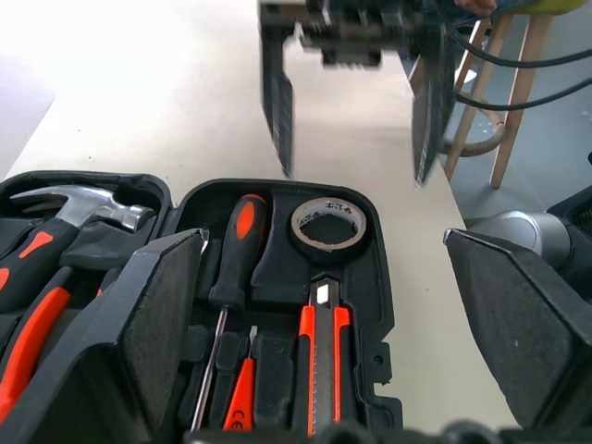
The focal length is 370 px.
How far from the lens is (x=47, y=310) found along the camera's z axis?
204mm

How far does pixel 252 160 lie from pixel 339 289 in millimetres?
138

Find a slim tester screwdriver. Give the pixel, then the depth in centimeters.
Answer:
(241, 407), 17.7 centimeters

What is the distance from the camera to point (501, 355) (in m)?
0.08

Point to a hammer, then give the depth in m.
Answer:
(79, 204), 0.247 m

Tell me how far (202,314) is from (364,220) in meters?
0.12

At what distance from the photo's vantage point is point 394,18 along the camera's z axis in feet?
0.60

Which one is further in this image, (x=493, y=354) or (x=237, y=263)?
(x=237, y=263)

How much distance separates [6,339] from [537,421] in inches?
9.33

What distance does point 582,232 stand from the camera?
15.04 inches

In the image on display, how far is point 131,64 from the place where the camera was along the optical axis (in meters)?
0.38

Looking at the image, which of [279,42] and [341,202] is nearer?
[279,42]

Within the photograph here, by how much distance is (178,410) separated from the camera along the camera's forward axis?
178 millimetres

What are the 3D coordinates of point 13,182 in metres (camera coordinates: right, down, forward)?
(-0.201, -0.028, 0.256)

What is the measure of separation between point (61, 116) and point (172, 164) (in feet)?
0.42

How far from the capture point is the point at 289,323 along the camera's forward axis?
21.2 centimetres

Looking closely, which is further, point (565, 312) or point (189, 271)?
point (189, 271)

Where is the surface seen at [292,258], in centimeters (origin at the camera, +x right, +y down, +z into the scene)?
(-0.2, 2.3, 22.6)

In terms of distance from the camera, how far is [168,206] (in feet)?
0.81
